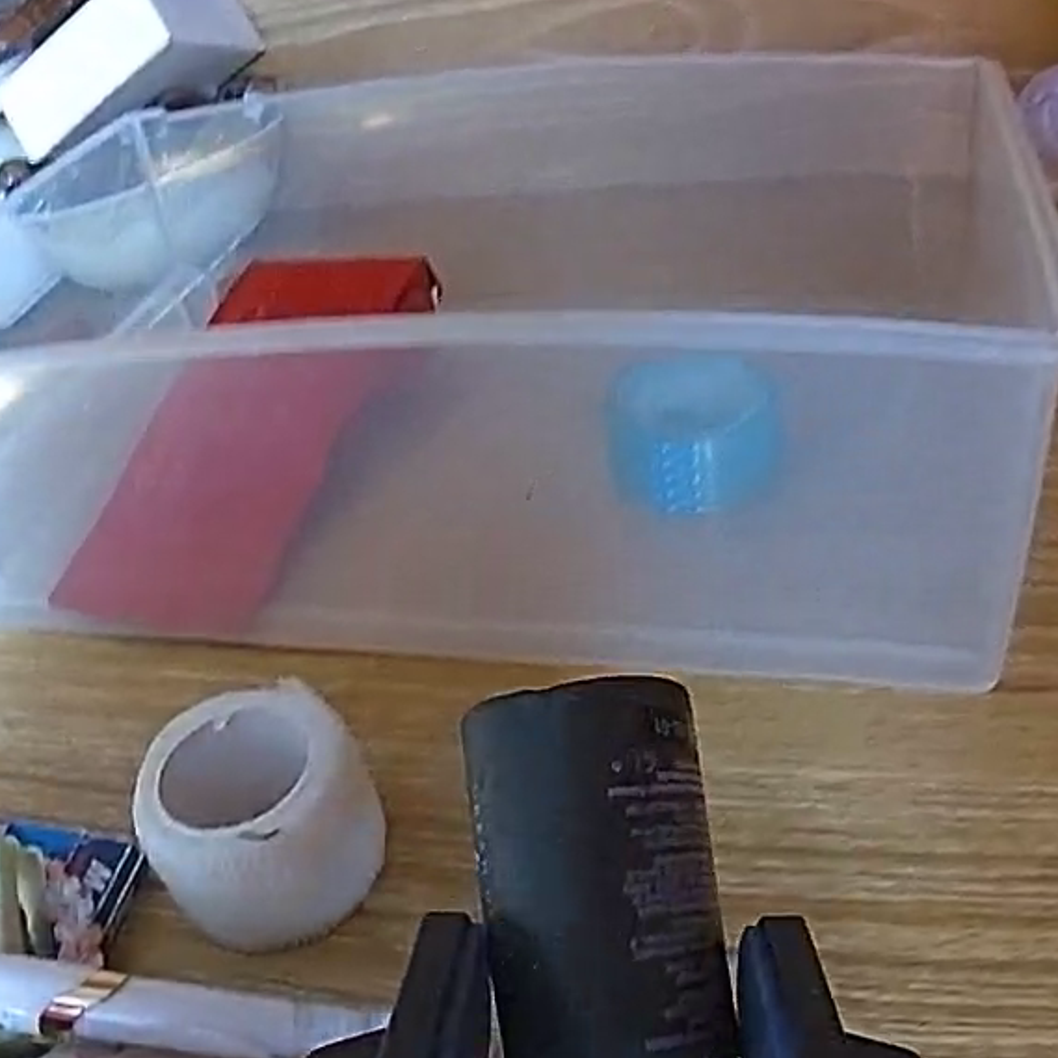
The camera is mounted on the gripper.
- I'd like to know the width of the blue tape roll at x=690, y=423. [centimetres] No need to be exact. Number only.
= 3
- From where this photo was taken, how far away is the blue tape roll at x=690, y=423 in centimetres? No need to be exact. Number only.
= 17
